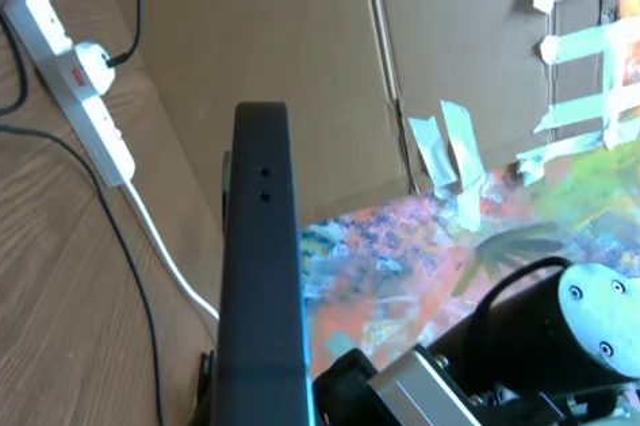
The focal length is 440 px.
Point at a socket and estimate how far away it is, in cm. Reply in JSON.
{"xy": [76, 72], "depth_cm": 43.7}
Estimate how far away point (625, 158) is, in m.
0.984
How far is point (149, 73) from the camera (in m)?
0.835
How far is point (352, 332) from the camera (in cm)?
120.7
